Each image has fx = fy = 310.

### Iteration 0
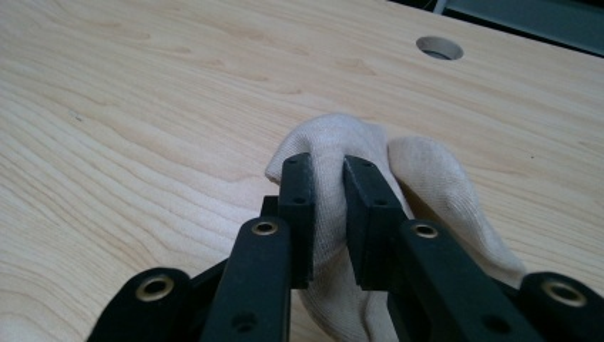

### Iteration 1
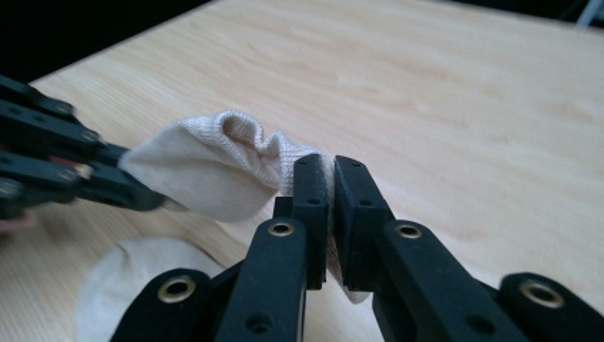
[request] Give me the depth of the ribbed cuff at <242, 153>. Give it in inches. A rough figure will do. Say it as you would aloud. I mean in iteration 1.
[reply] five inches
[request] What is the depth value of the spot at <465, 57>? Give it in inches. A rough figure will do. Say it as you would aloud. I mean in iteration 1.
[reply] thirteen inches
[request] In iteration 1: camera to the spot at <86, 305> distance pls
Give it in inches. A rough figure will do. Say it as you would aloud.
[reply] seven inches
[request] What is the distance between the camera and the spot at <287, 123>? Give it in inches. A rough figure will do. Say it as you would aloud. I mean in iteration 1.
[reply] eleven inches
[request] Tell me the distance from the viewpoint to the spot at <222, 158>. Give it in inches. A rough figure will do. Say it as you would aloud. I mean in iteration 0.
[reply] eight inches
